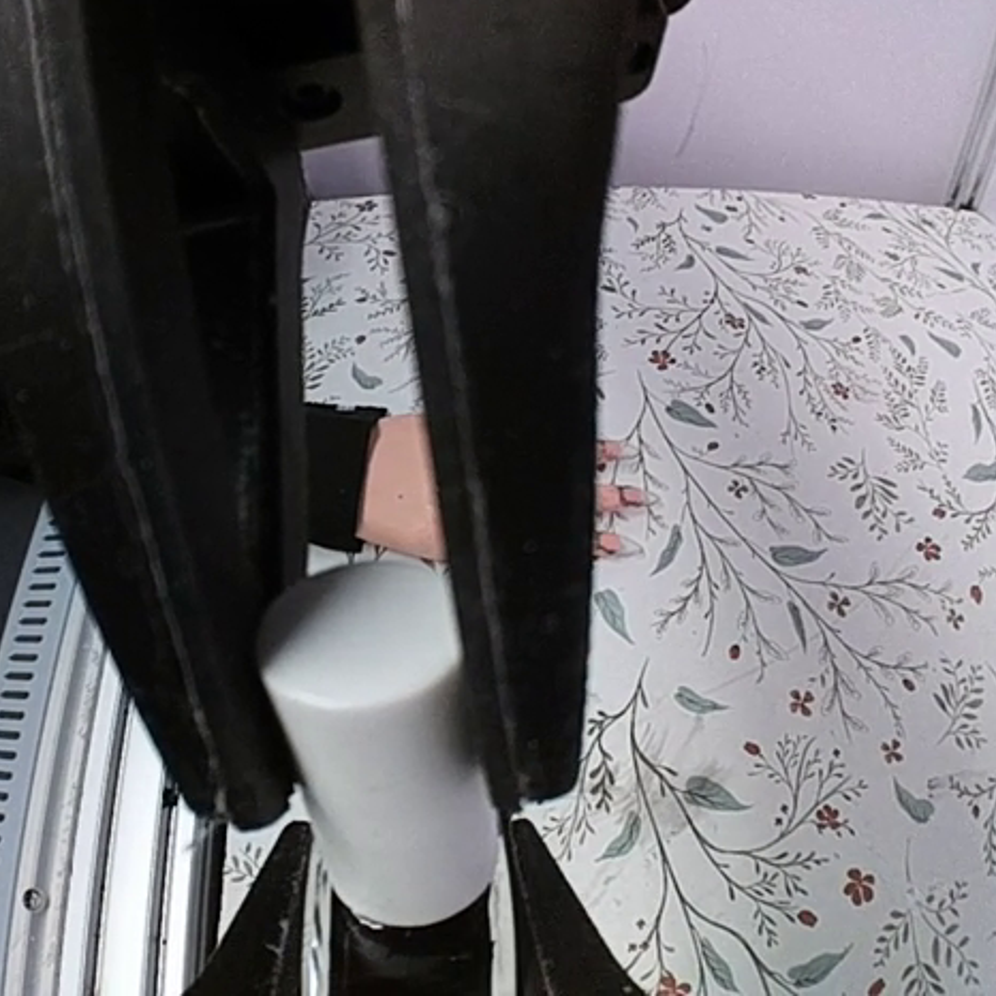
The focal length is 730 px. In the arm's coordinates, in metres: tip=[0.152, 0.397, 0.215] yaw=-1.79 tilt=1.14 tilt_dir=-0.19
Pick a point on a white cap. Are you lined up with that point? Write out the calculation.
White cap: pixel (362, 637)
Spot straight below the gripper: (409, 851)
Gap right in the picture ≈ 0.002 m
Gap up in the picture ≈ 0.001 m
Picture right, in the arm's axes = (cos(yaw), sin(yaw)) = (cos(-1.79), sin(-1.79)) = (-0.217, -0.976)
Picture up, in the arm's axes = (-sin(yaw), cos(yaw)) = (0.976, -0.217)
Move = gap right * picture right + gap up * picture up = 0.002 * (-0.217, -0.976) + 0.001 * (0.976, -0.217) = (0.001, -0.002) m
Goal = tip + move = (0.152, 0.397) + (0.001, -0.002) = (0.153, 0.395) m
Length of the move = sqrt(0.001^2 + (-0.002)^2) = 0.002 m
Lined up (within 0.02 m)? 0.002 < 0.02, so yes
